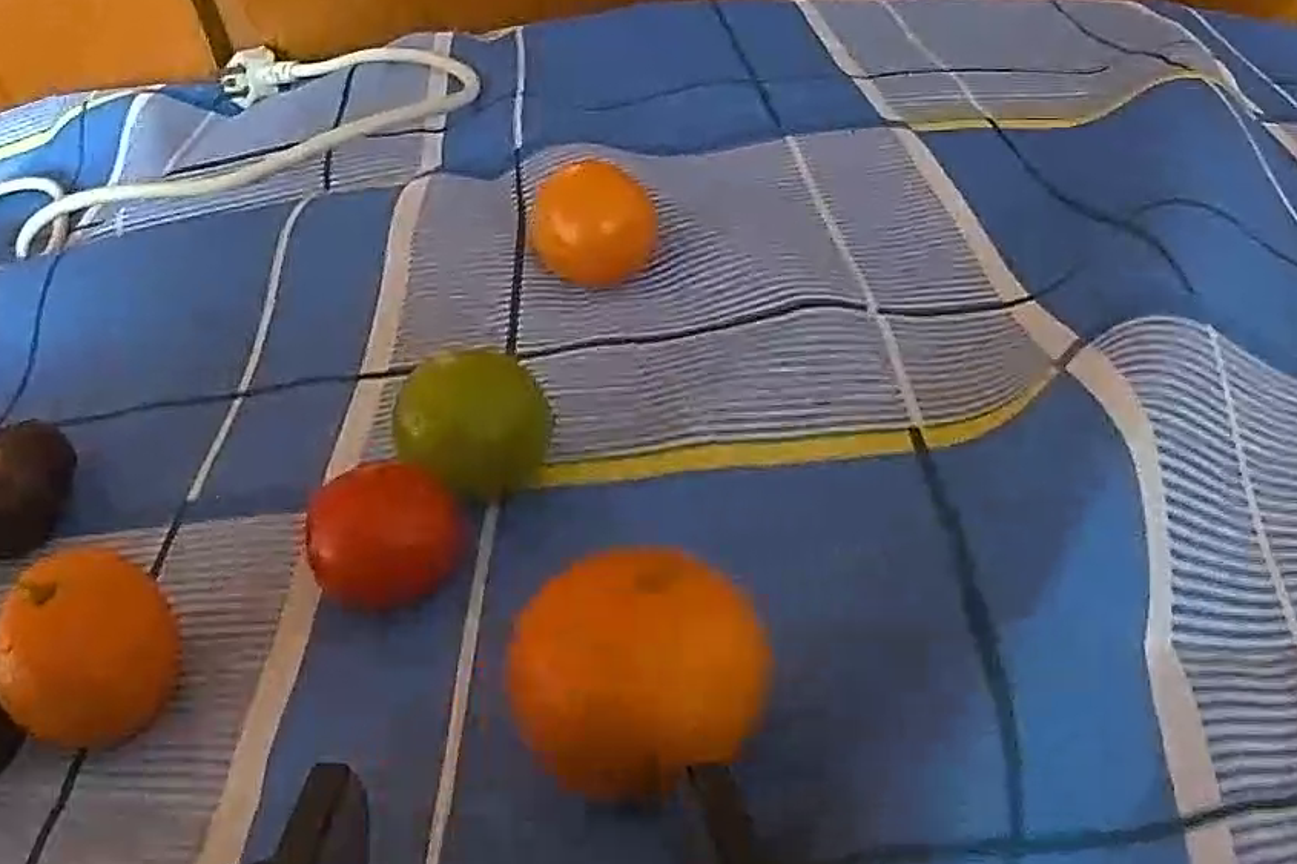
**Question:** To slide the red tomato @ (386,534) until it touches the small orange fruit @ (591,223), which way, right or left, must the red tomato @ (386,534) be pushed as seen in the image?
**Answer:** right

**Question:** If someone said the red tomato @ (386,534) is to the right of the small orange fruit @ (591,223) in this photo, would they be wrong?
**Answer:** yes

